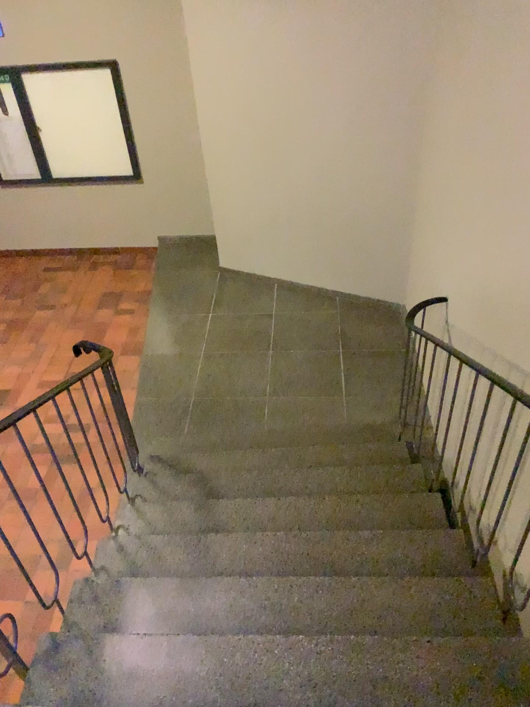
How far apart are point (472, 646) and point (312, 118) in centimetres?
376

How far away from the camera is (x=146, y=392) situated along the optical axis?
4.60 meters

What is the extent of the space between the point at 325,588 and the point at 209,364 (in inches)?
109

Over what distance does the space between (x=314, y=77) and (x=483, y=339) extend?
255 centimetres

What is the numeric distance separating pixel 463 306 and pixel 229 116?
275cm

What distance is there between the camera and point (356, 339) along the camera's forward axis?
4.98 meters

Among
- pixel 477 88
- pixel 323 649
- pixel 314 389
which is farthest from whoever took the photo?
pixel 314 389

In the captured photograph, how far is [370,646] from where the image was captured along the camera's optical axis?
191cm

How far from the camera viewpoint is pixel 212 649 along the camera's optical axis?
1.93 metres

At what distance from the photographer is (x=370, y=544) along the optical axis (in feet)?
8.44

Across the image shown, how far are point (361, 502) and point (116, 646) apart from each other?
143 cm

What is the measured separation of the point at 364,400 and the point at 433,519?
63.6 inches

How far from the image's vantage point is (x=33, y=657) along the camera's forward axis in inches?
76.2

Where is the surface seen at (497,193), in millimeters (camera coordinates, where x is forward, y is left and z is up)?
(2533, -1007, 659)

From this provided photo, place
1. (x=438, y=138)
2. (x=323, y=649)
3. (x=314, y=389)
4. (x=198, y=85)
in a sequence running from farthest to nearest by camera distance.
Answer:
(x=198, y=85) > (x=314, y=389) > (x=438, y=138) > (x=323, y=649)

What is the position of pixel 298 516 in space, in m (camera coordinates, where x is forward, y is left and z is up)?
(2.88, -0.17, -0.84)

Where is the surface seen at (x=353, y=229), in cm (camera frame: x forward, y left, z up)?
(492, -75, 98)

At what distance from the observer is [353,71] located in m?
4.15

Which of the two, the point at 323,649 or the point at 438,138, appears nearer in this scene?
the point at 323,649

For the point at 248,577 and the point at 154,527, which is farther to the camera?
the point at 154,527

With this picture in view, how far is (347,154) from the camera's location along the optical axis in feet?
14.9

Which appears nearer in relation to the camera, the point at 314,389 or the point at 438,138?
the point at 438,138

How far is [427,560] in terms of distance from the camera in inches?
95.0
